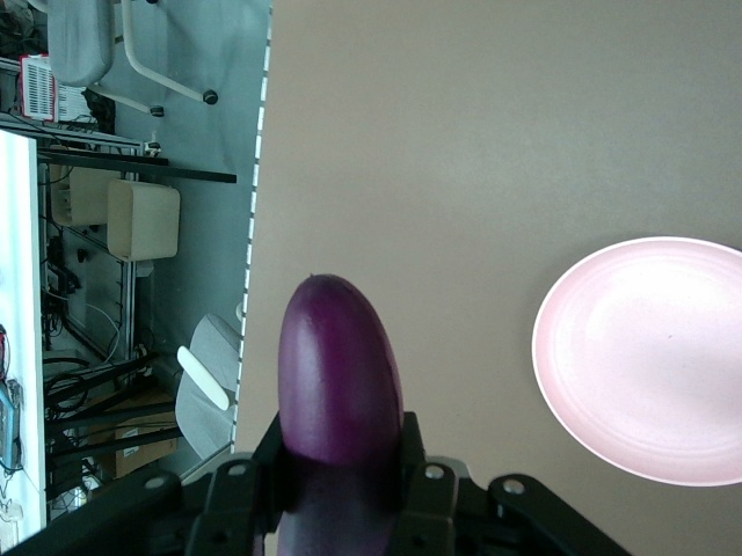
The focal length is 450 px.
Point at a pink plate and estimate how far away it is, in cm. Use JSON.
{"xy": [638, 333], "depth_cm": 37.4}
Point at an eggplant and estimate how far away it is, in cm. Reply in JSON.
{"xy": [341, 411], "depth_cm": 12.0}
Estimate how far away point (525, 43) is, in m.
0.413
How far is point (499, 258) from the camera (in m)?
0.450
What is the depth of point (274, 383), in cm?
68.0
